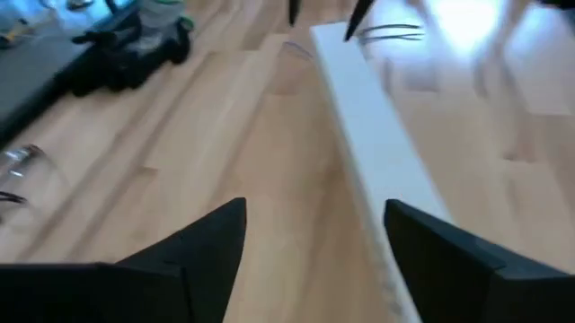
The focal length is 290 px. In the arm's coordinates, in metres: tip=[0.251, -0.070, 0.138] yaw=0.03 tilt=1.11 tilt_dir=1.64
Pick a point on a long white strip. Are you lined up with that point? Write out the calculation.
Long white strip: at (386, 170)
Going straight down, the gripper lands: below the image
Gap right in the image ≈ 0.061 m
Gap up in the image ≈ 0.095 m
Image right, in the arm's axes = (cos(yaw), sin(yaw)) = (cos(0.03), sin(0.03)) = (1.000, 0.030)
Image up, in the arm's axes = (-sin(yaw), cos(yaw)) = (-0.030, 1.000)
Move = gap right × image right + gap up × image up = 0.061 × (1.000, 0.030) + 0.095 × (-0.030, 1.000) = (0.058, 0.097) m
Target = tip + move = (0.251, -0.070) + (0.058, 0.097) = (0.309, 0.027) m
Length of the move = √(0.058² + 0.097²) = 0.113 m
Lined up (within 0.02 m)? 0.113 ≥ 0.02, so no
